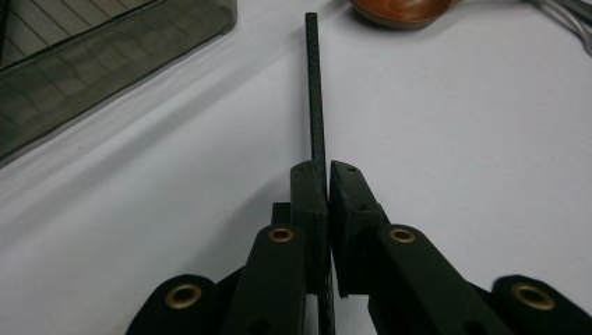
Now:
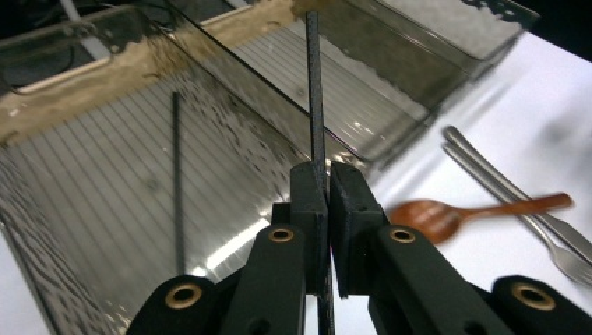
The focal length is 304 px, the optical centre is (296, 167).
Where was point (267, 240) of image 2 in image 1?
on the gripper
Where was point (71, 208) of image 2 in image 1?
out of view
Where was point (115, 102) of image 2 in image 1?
out of view
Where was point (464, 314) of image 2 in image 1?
on the gripper
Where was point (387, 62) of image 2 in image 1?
out of view
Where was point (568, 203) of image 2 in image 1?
out of view
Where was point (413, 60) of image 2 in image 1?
out of view
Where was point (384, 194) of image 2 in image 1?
out of view
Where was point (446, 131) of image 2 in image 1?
out of view
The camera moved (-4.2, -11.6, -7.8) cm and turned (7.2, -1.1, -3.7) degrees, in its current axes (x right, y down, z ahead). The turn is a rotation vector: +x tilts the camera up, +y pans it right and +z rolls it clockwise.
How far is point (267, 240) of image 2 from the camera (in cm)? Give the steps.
Same point in image 1: it moves with the camera, so can't triangulate
Depth ≈ 7.0 cm
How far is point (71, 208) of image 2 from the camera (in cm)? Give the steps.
Same point in image 1: out of view, so can't triangulate
Depth ≈ 24.3 cm
